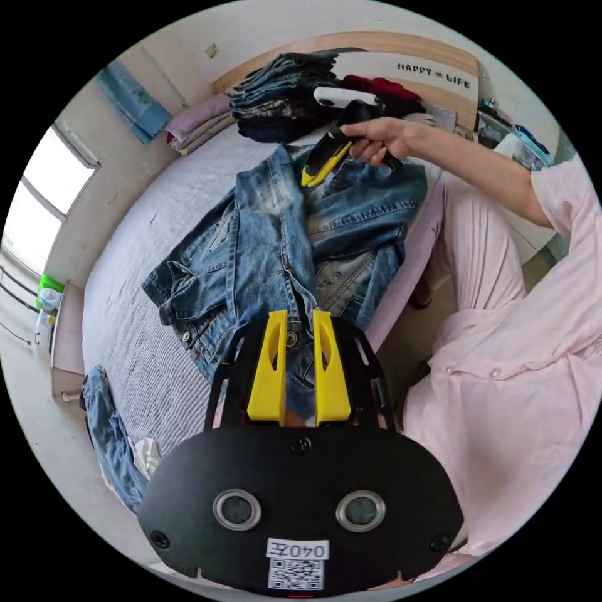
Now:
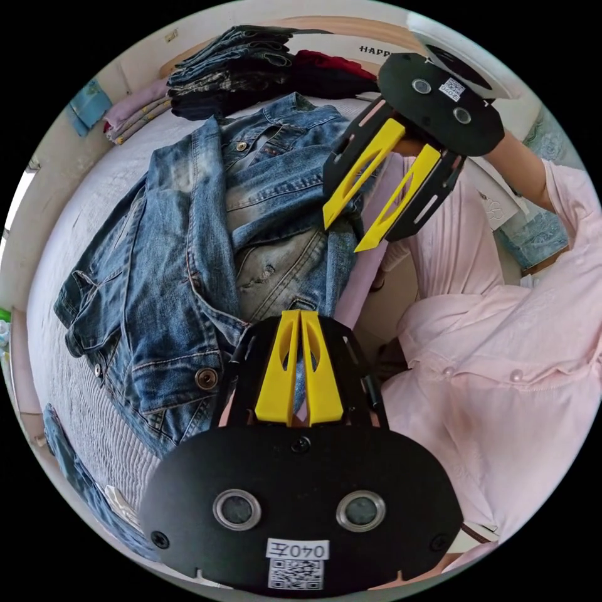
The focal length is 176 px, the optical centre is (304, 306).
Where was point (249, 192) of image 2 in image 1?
[323, 220]
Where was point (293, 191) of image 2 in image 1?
[355, 222]
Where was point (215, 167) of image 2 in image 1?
[296, 196]
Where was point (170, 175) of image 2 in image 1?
[257, 198]
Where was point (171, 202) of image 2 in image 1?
[265, 222]
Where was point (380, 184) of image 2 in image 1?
[422, 214]
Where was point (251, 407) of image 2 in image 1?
on the gripper
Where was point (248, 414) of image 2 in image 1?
on the gripper
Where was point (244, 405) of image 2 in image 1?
on the gripper
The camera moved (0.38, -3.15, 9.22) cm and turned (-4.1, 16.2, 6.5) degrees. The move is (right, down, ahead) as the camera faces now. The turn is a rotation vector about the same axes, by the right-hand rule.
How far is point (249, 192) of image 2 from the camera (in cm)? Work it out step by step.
In image 1: (323, 220)
Lens distortion: too large to triangulate
Depth by eye ~ 20.6 cm
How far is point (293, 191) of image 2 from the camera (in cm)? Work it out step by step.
In image 1: (355, 222)
Lens distortion: too large to triangulate
Depth by eye ~ 19.6 cm
